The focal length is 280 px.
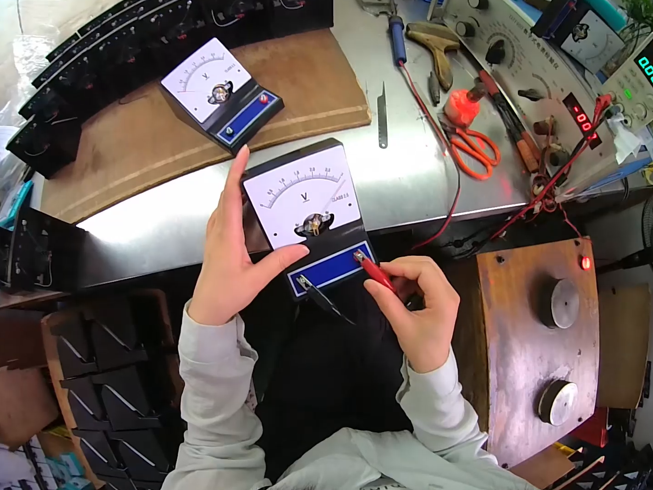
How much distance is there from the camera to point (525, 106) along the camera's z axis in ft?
1.056

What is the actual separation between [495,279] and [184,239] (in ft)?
1.546

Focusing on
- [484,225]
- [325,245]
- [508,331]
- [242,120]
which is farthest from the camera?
[484,225]

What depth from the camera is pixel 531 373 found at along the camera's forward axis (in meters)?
0.380

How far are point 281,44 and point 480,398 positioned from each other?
2.310 feet

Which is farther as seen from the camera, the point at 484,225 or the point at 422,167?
the point at 484,225

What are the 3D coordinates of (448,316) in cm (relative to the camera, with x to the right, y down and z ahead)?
(11.5, 6.7, 24.3)

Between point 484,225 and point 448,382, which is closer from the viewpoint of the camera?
point 448,382

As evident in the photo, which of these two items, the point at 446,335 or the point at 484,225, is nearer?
the point at 446,335

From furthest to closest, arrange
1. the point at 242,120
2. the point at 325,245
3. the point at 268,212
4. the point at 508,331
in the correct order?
1. the point at 508,331
2. the point at 242,120
3. the point at 325,245
4. the point at 268,212

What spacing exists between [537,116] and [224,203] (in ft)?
1.464

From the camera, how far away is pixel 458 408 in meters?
0.274

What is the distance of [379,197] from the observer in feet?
1.046

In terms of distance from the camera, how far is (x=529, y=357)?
387 millimetres

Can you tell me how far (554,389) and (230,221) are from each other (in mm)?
624

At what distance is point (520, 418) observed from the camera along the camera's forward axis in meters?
0.360

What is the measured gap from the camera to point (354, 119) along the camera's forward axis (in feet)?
1.104

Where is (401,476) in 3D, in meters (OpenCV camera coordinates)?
(0.080, 0.248, 0.217)

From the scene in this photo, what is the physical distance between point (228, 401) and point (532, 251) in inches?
21.51

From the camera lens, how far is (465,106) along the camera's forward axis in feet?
1.024

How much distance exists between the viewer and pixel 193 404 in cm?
25.2

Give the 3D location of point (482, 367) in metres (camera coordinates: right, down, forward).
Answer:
(0.268, 0.209, 0.396)

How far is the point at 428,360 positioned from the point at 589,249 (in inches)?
21.55
